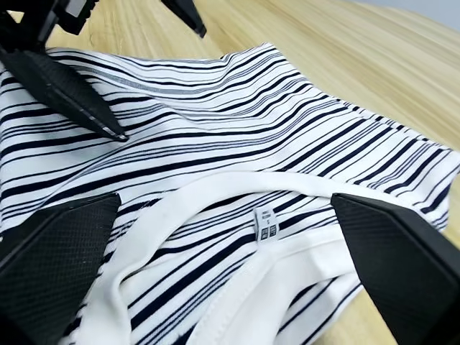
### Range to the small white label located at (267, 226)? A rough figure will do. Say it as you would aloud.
twelve centimetres

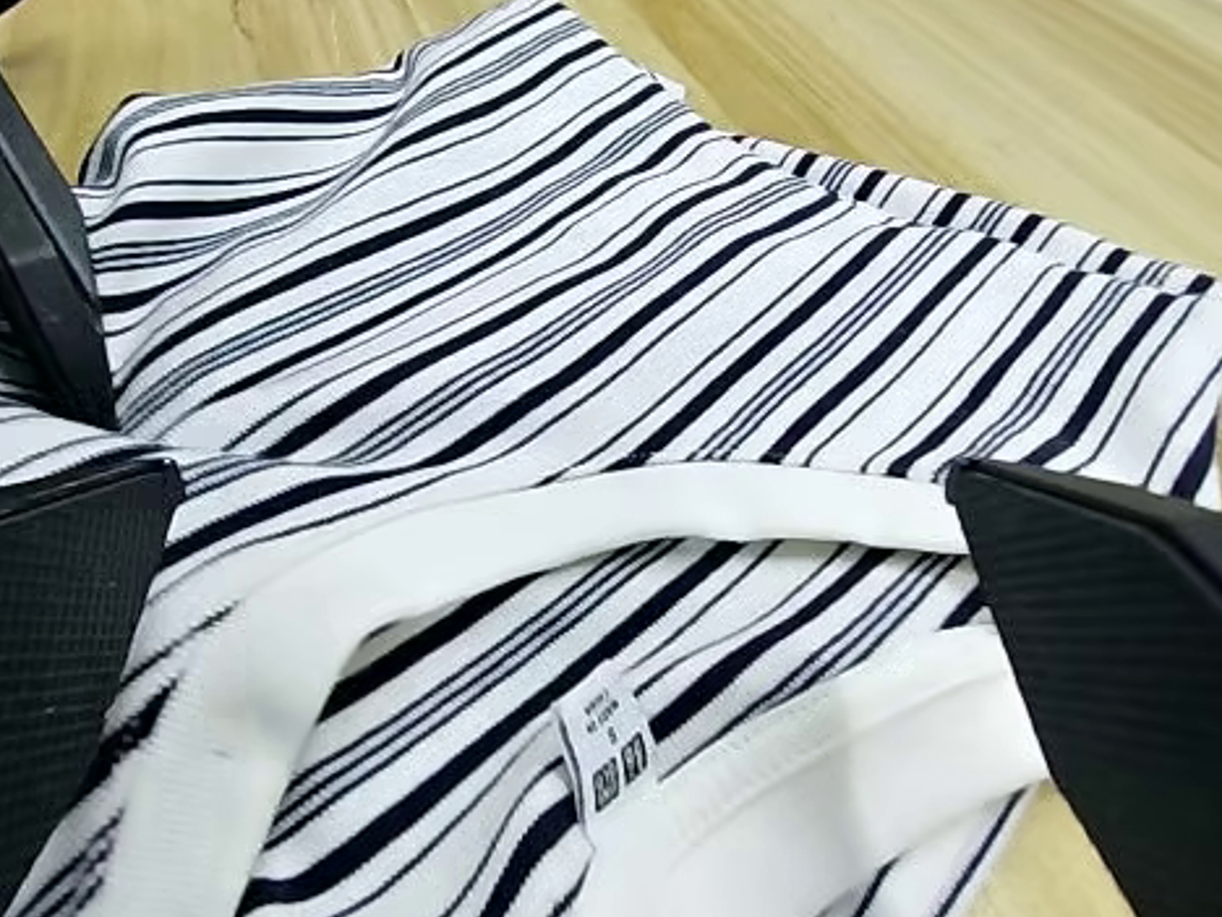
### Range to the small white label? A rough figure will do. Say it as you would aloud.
eleven centimetres

